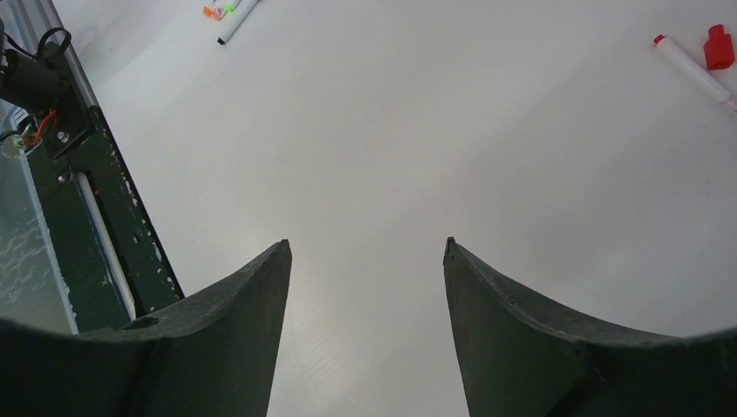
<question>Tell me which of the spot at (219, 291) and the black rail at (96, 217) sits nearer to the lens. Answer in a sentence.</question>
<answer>That would be the spot at (219, 291).</answer>
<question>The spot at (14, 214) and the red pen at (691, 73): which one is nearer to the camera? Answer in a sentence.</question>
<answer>The red pen at (691, 73) sits closer.</answer>
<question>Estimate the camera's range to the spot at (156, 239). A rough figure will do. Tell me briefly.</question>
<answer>Roughly 40 centimeters from the viewpoint.</answer>
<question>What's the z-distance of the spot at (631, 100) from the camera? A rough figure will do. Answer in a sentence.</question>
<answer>The depth is 30 centimeters.</answer>
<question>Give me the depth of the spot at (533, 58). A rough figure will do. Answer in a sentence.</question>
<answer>It's 34 centimeters away.</answer>
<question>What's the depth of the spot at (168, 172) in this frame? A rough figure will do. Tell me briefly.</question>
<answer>42 centimeters.</answer>
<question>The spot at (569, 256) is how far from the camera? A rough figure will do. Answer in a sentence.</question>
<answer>I'd say 29 centimeters.</answer>
